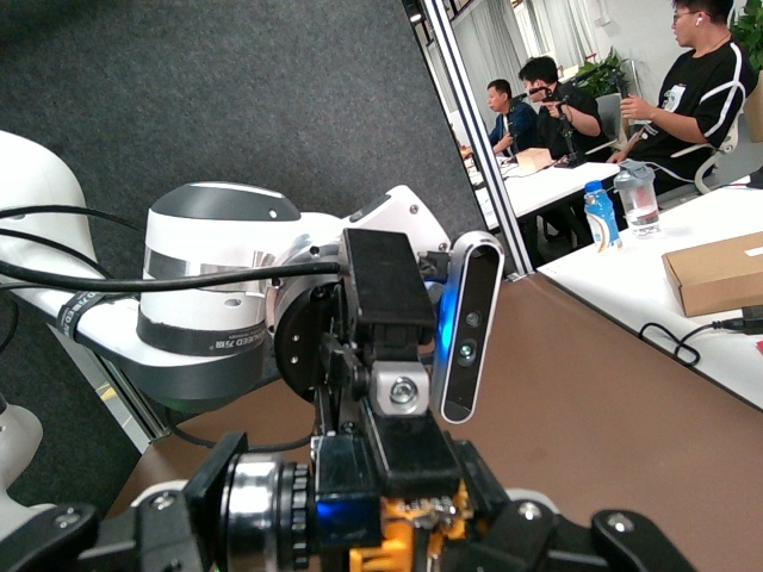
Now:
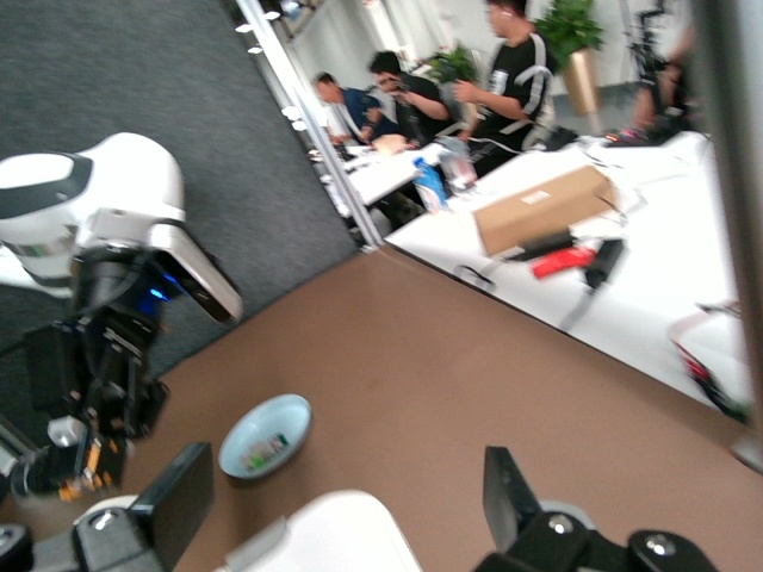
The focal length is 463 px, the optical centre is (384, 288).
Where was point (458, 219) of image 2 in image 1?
[635, 259]
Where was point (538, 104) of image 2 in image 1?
[721, 126]
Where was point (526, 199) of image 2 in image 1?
[751, 252]
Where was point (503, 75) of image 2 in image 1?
[680, 90]
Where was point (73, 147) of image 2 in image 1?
[237, 139]
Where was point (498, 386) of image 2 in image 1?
[736, 515]
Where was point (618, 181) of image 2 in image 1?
out of view
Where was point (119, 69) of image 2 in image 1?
[291, 64]
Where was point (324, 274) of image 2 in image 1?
hidden
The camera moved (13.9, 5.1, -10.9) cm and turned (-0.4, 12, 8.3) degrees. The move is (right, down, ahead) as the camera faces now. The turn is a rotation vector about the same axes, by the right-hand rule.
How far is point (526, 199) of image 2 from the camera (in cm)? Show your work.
Match in image 1: (751, 252)
Lens distortion: small
Without the rotation = (751, 252) rotated by (0.4, -12, -8.3) degrees = (607, 214)
Parallax in x = 607 - 526 = 81 px
Pixels from centre = 607 - 384 = 223 px
Depth = (focal length × move right - pixels from centre × move ahead) / parallax = (463 × 13.9 - 223 × (-10.9)) / 81 = (6435.7 - (-2430.7)) / 81 = 8866.4 / 81 = 109.5 cm
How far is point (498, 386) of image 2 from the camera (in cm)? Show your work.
Match in image 1: (736, 515)
Lens distortion: small
Without the rotation = (736, 515) rotated by (0.4, -12, -8.3) degrees = (626, 443)
Parallax in x = 626 - 498 = 128 px
Pixels from centre = 626 - 384 = 242 px
Depth = (focal length × move right - pixels from centre × move ahead) / parallax = (463 × 13.9 - 242 × (-10.9)) / 128 = (6435.7 - (-2637.8)) / 128 = 9073.5 / 128 = 70.9 cm
